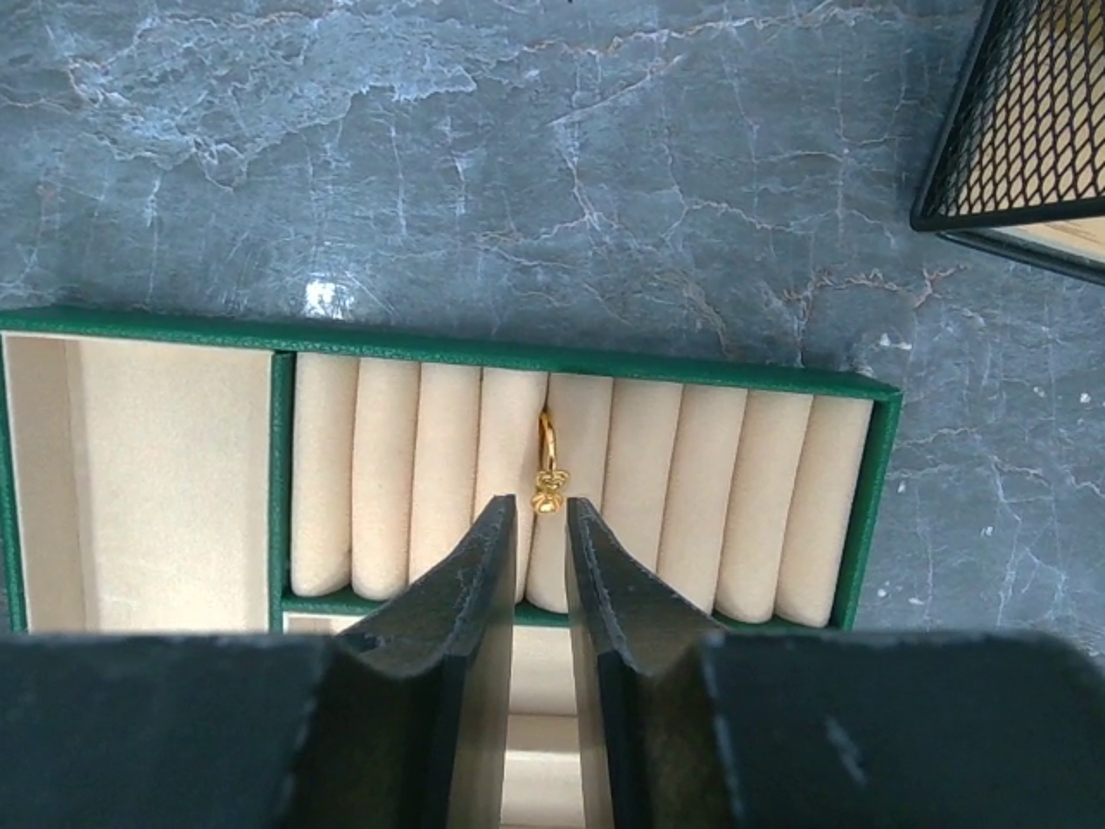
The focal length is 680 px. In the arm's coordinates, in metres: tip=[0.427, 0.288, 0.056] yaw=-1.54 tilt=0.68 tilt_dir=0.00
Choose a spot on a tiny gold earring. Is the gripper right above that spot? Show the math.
Tiny gold earring: pixel (549, 479)
Going straight down, the gripper lands at: (539, 489)
Gap right in the image ≈ 0.002 m
Gap up in the image ≈ 0.002 m
Image right, in the arm's axes = (cos(yaw), sin(yaw)) = (cos(-1.54), sin(-1.54)) = (0.031, -1.000)
Image up, in the arm's axes = (-sin(yaw), cos(yaw)) = (1.000, 0.031)
Move = gap right · image right + gap up · image up = 0.002 · (0.031, -1.000) + 0.002 · (1.000, 0.031) = (0.002, -0.002) m
New position = tip + move = (0.427, 0.288) + (0.002, -0.002) = (0.429, 0.286) m
Length of the move = √(0.002² + (-0.002)²) = 0.003 m
Lined up (within 0.02 m)? 0.003 < 0.02, so yes
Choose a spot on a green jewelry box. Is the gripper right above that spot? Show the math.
Green jewelry box: pixel (244, 367)
Going straight down, the gripper lands at: (539, 489)
Gap right in the image ≈ -0.076 m
Gap up in the image ≈ 0.028 m
Image right, in the arm's axes = (cos(yaw), sin(yaw)) = (cos(-1.54), sin(-1.54)) = (0.031, -1.000)
Image up, in the arm's axes = (-sin(yaw), cos(yaw)) = (1.000, 0.031)
Move = gap right · image right + gap up · image up = -0.076 · (0.031, -1.000) + 0.028 · (1.000, 0.031) = (0.026, 0.077) m
New position = tip + move = (0.427, 0.288) + (0.026, 0.077) = (0.453, 0.365) m
Length of the move = √(0.026² + 0.077²) = 0.081 m
Lined up (within 0.02 m)? 0.081 ≥ 0.02, so no
